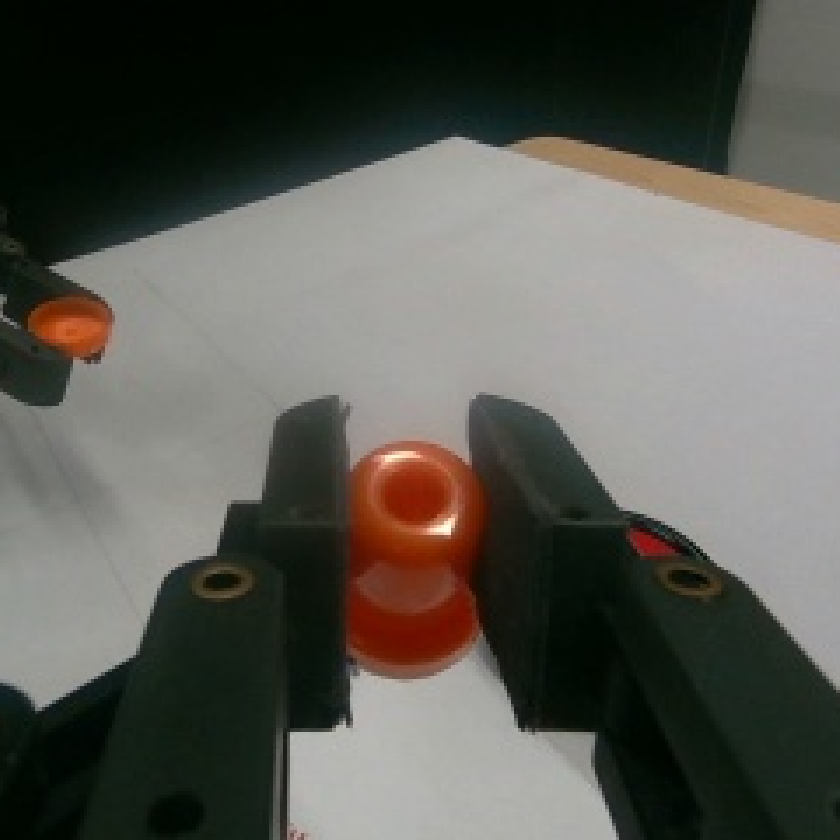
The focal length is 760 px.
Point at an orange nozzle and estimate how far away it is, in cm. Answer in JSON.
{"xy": [71, 320], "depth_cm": 26.0}
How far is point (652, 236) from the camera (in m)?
0.426
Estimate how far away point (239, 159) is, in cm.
79.8
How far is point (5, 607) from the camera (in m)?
0.258
